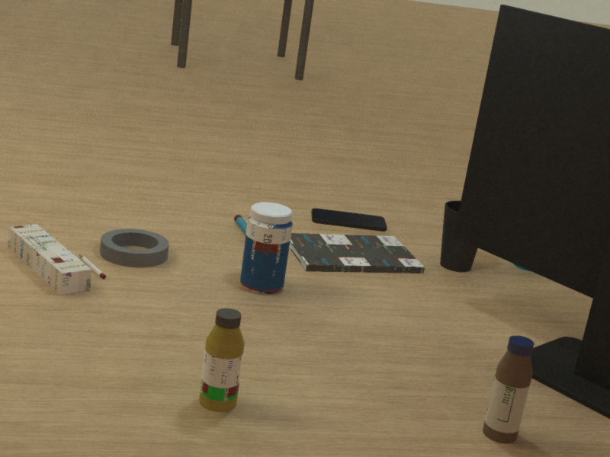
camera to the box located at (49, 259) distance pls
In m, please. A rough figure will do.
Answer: 1.5
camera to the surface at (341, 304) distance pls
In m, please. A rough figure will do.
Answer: 1.6
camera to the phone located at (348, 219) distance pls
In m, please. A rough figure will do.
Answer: 1.9
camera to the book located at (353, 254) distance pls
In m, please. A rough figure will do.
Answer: 1.7
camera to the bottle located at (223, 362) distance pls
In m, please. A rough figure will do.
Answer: 1.2
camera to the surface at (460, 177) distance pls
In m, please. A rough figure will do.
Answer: 2.4
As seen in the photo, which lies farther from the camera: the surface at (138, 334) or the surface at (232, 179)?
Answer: surface at (232, 179)
